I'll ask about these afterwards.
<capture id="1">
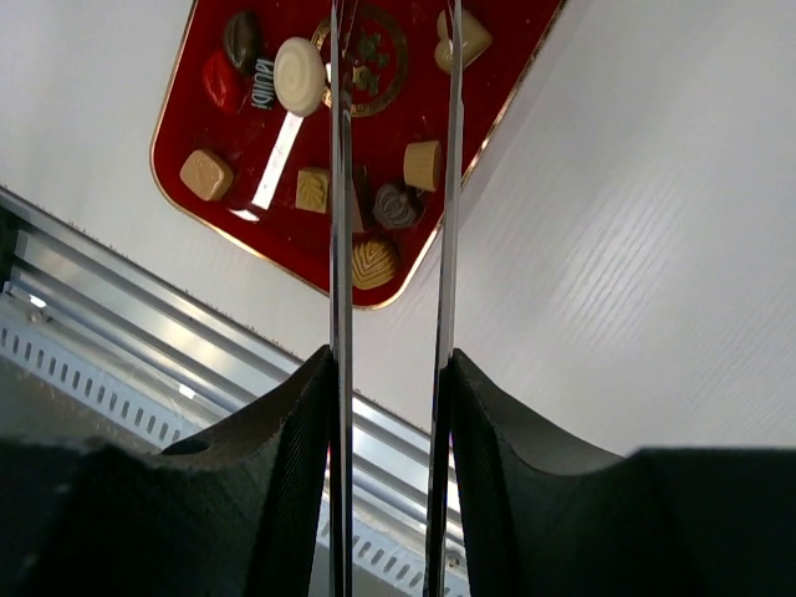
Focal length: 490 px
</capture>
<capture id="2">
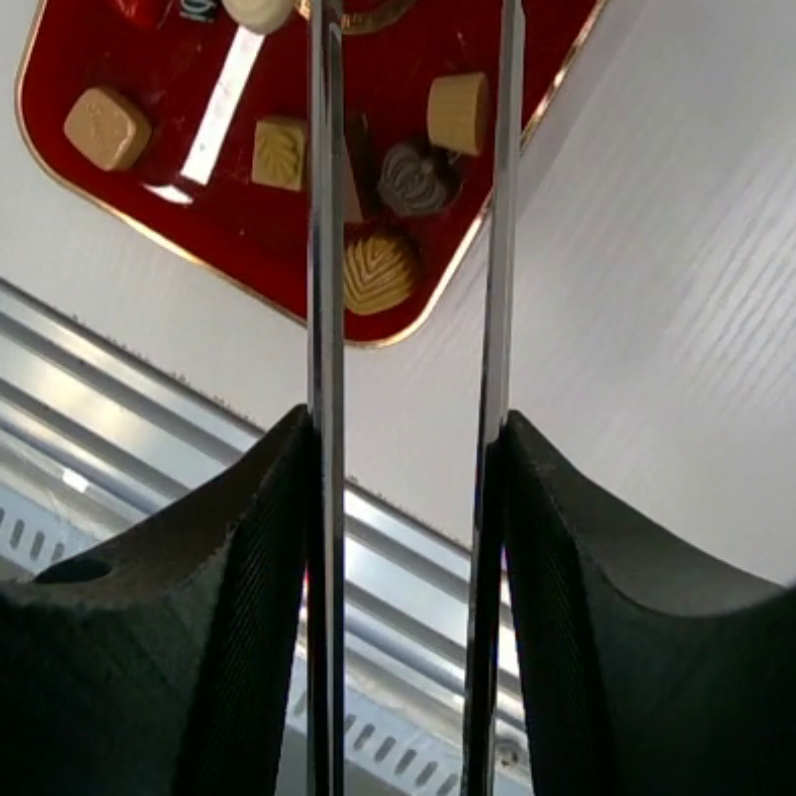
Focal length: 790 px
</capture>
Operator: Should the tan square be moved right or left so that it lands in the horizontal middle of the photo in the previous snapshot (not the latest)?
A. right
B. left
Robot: A. right
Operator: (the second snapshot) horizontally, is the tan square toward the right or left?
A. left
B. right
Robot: A. left
